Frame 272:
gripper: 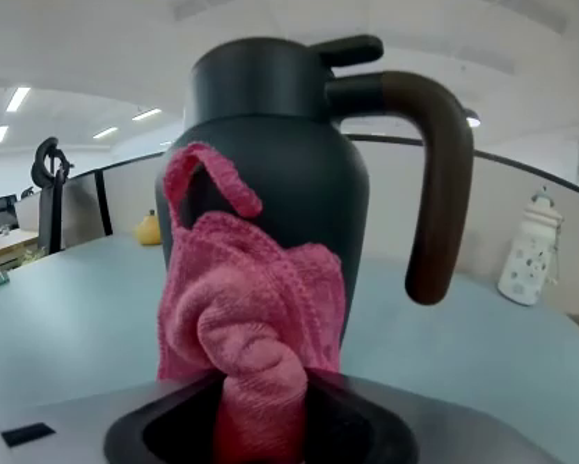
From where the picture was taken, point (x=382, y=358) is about 16.9 centimetres away.
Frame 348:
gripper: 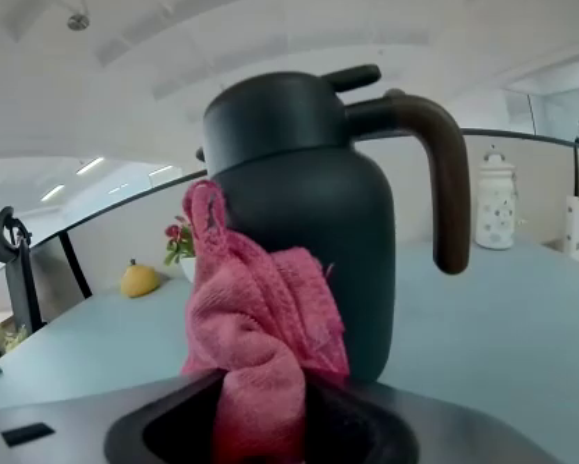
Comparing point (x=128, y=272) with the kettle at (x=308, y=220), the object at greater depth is point (x=128, y=272).
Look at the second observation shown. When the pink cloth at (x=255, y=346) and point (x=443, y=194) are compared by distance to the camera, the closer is the pink cloth at (x=255, y=346).
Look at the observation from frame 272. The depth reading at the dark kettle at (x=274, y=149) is 8.3 centimetres.
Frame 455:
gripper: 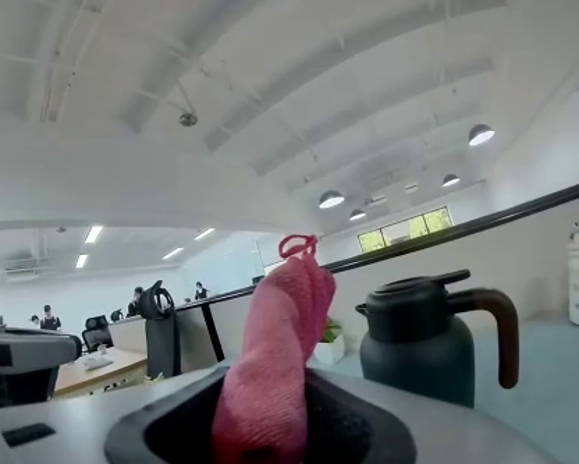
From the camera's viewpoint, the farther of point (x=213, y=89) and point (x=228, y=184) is point (x=228, y=184).
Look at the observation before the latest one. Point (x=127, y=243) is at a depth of 48.9 centimetres.
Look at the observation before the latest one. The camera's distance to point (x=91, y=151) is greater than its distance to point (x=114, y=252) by 154.4 centimetres.
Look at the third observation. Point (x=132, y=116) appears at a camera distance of 226.4 centimetres.
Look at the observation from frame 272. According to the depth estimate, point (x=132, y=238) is 52.8 centimetres from the camera.
